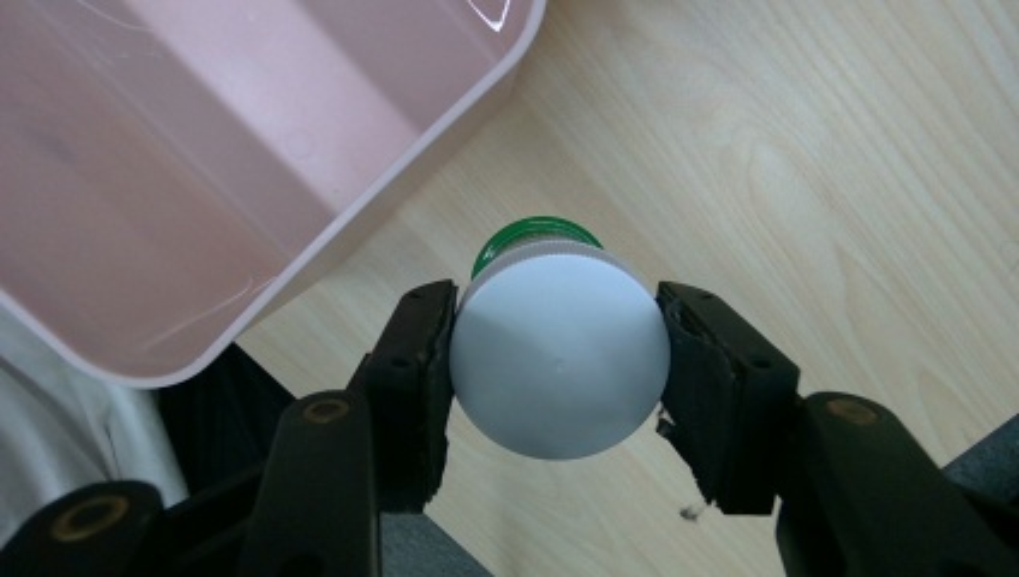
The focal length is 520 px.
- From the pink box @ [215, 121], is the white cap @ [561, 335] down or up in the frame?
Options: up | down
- down
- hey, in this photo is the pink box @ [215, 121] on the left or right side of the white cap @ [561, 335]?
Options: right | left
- left
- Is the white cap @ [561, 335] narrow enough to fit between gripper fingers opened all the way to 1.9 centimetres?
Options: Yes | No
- No
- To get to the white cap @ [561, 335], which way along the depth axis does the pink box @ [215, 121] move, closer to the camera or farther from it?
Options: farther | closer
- closer
